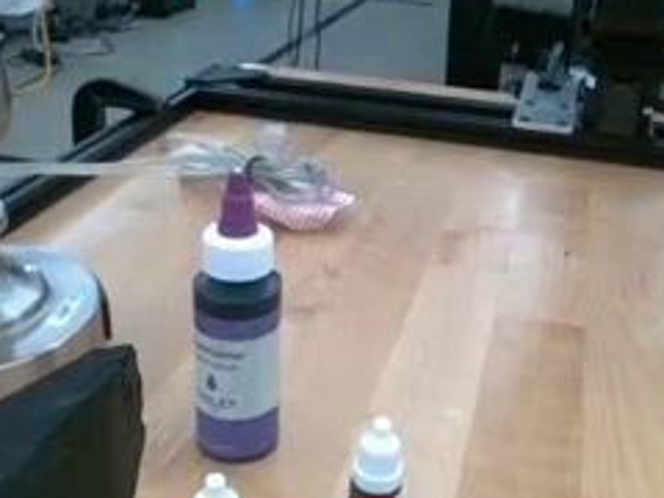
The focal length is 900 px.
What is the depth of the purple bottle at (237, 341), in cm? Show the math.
Real size ≈ 11.6 cm
Opposite edges: (237, 170), (237, 460)
Size in the image = 460 - 170 = 290 px
Distance = focal length × real size / size in the image = 900 × 11.6 / 290 = 36.0 cm
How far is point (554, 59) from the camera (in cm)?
82.0
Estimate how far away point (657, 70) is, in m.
0.705
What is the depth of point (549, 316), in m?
0.487
